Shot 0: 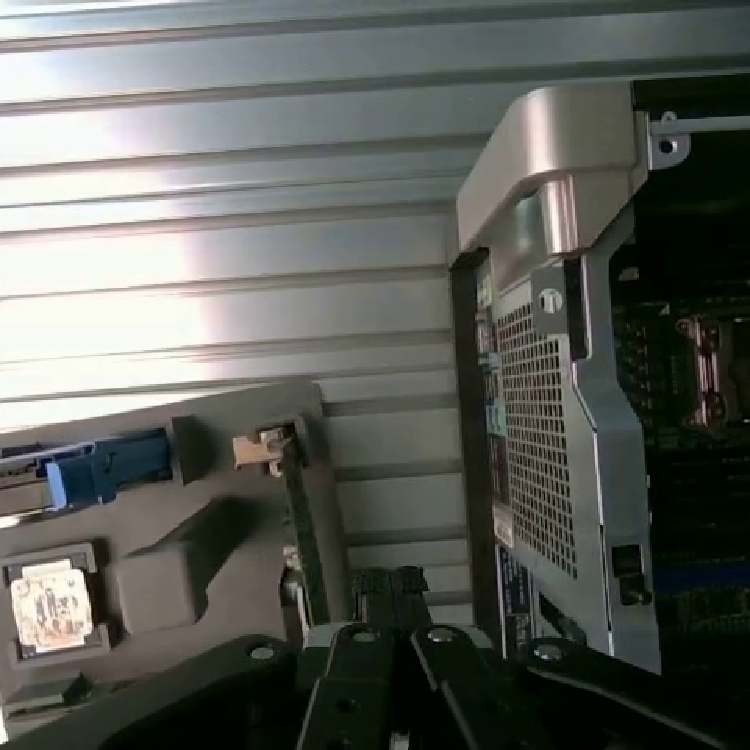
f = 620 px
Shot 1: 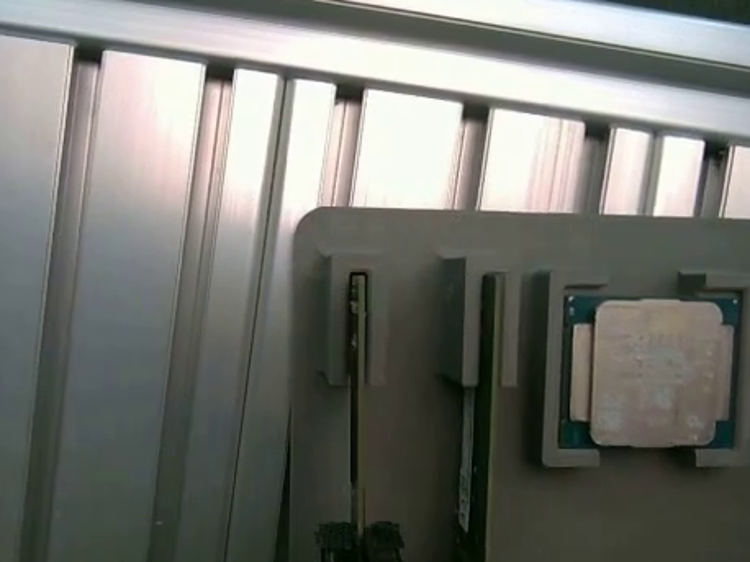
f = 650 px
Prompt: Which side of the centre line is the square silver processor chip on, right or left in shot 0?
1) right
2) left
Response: 2)

